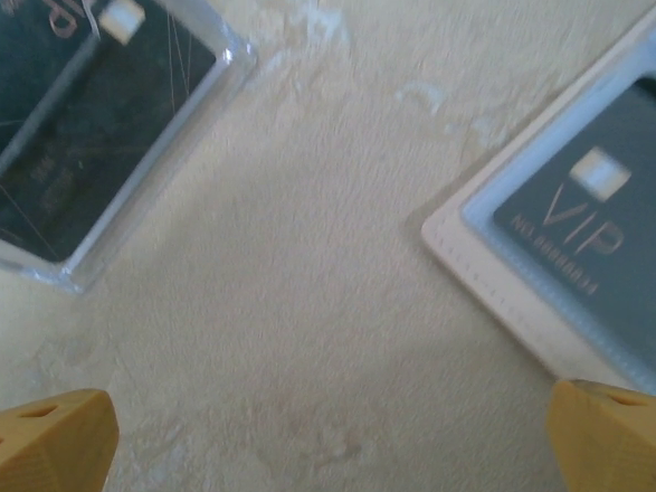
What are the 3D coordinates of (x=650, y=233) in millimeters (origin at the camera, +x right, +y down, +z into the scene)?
(78, -3, 105)

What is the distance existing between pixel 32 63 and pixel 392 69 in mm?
103

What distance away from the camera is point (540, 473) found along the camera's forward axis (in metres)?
0.107

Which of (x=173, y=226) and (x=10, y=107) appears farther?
(x=173, y=226)

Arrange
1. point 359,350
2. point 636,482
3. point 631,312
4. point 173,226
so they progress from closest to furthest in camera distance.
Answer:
point 636,482 < point 631,312 < point 359,350 < point 173,226

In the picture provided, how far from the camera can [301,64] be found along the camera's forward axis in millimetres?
144

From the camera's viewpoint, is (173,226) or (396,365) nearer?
(396,365)

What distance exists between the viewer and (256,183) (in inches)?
5.56

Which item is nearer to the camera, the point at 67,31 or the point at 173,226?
the point at 67,31

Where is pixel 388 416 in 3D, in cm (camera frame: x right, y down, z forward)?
(1.7, 4.7, 11.9)

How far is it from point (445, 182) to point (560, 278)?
39 mm

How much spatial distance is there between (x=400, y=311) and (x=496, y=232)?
33 millimetres

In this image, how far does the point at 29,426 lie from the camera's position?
0.242ft

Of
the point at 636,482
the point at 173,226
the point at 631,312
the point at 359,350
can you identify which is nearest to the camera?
the point at 636,482

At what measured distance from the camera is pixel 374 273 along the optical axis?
12.6 cm

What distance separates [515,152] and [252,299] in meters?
0.087

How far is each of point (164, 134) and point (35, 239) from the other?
0.053 meters

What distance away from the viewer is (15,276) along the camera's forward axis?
0.163m

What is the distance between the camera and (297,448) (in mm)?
124

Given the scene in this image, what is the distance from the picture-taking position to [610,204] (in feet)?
0.355

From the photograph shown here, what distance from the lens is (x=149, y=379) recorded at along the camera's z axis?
141 mm

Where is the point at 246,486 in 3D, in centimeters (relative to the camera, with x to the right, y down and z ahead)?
(-2.4, 7.1, 12.7)

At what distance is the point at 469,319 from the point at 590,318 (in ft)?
0.093
